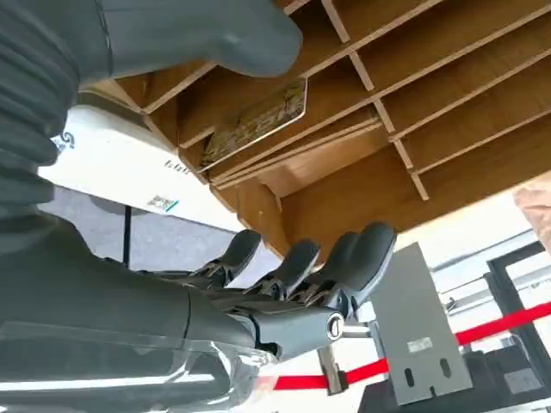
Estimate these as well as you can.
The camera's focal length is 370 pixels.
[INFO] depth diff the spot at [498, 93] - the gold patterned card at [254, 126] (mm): 26
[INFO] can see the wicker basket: false
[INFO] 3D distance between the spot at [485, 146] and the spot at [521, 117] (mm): 32
